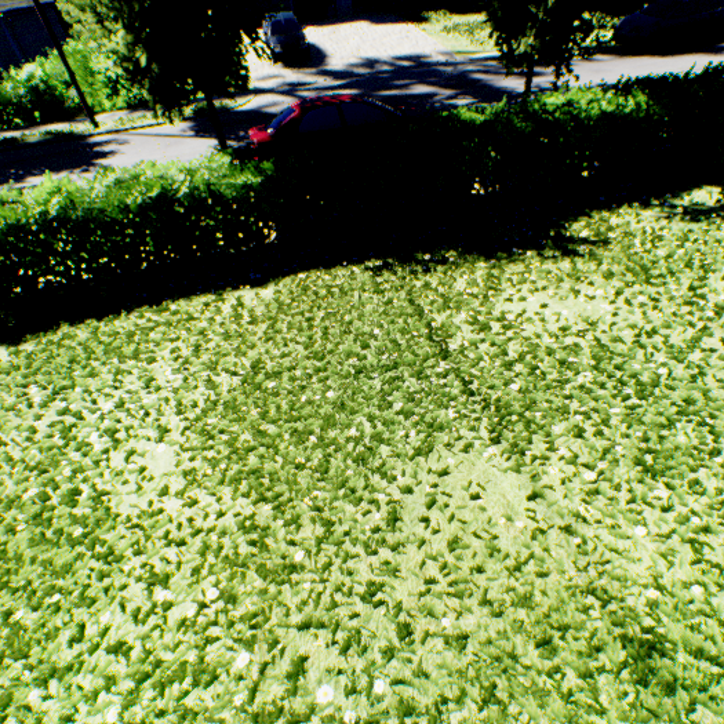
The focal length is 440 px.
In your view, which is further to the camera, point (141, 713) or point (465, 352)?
point (465, 352)

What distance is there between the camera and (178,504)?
3963 mm

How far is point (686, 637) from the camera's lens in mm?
2243

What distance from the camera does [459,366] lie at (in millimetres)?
4930

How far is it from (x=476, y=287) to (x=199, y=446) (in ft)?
14.2

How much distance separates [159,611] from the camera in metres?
3.10

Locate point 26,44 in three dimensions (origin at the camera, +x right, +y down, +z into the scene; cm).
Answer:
(-1928, -1819, 2744)

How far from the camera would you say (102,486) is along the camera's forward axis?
4.29m

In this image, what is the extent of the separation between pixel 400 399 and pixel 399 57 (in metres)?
24.1

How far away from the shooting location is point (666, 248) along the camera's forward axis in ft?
21.5

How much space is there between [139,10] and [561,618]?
972 centimetres

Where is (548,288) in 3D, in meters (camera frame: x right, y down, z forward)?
(2.58, -1.00, 6.07)

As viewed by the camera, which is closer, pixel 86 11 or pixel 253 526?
pixel 253 526

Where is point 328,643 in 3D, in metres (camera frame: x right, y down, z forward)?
(-0.20, 1.72, 2.61)

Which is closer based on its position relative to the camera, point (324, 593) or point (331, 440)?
point (324, 593)

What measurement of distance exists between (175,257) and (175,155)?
860cm

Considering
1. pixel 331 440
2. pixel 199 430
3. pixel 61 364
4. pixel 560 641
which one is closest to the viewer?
pixel 560 641

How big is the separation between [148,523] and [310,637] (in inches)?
73.4

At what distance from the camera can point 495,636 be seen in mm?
2429

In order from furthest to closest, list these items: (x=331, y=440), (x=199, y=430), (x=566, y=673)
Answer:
(x=199, y=430), (x=331, y=440), (x=566, y=673)

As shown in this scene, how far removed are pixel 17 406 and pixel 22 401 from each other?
9 centimetres

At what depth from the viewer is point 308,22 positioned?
103 feet

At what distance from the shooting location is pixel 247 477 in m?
4.02
